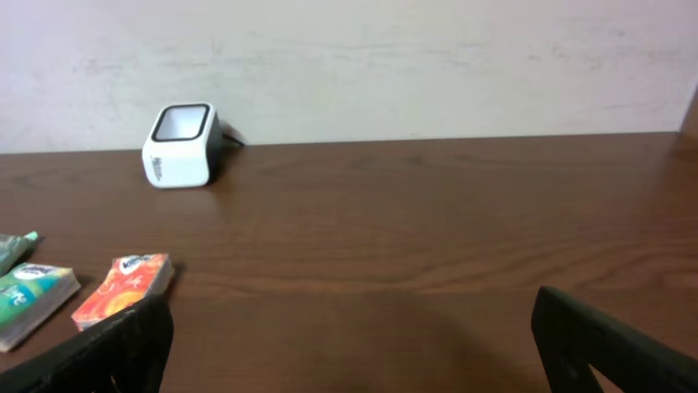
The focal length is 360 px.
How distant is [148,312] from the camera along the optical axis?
0.275ft

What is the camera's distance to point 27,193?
1.663ft

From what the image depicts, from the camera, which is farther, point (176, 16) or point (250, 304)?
point (176, 16)

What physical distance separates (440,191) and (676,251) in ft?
0.790

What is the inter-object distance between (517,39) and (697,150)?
0.315 m

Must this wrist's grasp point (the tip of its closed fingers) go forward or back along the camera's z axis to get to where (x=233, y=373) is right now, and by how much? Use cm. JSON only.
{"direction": "forward", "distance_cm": 16.2}

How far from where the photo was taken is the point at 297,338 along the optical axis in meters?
0.281

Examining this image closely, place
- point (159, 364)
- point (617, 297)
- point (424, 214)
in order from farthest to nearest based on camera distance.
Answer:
point (424, 214) > point (617, 297) > point (159, 364)

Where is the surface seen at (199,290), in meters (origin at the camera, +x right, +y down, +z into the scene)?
(-0.137, 0.090, 0.330)

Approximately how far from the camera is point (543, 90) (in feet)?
1.856

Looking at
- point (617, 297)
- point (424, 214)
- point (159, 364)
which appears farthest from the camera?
point (424, 214)

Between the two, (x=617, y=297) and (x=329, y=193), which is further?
(x=329, y=193)

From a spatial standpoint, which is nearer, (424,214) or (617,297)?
(617,297)

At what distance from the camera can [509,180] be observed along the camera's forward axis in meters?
0.476

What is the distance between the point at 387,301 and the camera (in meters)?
0.308

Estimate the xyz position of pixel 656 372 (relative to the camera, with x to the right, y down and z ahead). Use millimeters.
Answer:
(53, 30, 60)

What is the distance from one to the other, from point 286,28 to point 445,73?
25.4cm

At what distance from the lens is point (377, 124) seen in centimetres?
60.1

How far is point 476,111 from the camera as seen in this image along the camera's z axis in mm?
587

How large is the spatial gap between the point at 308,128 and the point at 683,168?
547 mm

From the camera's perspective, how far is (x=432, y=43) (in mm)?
533

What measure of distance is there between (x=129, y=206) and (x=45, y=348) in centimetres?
21.6

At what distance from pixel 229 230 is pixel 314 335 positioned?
18.1cm

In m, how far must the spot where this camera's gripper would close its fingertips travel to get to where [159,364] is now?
0.047

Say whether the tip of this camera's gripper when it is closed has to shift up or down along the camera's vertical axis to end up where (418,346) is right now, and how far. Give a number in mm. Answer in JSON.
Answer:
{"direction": "down", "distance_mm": 81}

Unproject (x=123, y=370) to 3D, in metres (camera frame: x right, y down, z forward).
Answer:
(-0.046, 0.037, 0.073)

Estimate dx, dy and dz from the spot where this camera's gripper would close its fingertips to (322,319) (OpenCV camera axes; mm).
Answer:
(-19, 69, 200)
